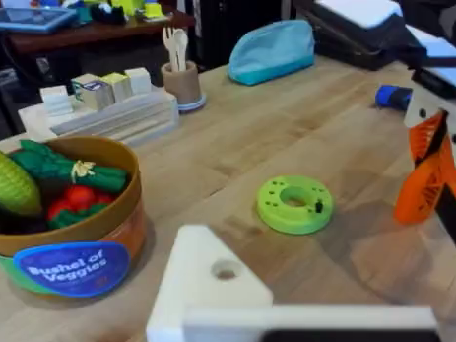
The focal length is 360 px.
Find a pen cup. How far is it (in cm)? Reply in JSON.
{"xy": [181, 85], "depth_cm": 58.7}
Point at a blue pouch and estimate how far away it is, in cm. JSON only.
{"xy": [274, 50], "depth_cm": 73.0}
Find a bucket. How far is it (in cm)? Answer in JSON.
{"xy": [70, 261], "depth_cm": 27.7}
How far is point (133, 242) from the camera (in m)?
0.324
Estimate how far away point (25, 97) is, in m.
2.506
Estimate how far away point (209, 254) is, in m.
0.120
